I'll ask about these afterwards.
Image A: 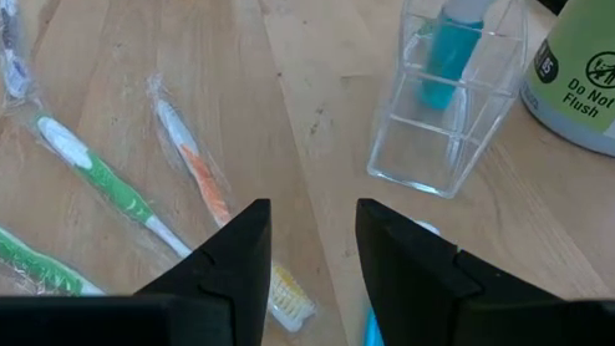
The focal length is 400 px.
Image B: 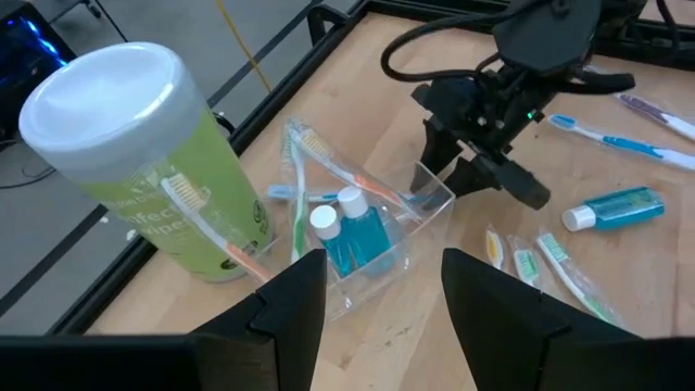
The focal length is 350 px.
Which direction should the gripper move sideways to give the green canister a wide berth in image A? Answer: left
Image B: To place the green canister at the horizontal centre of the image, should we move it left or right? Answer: right
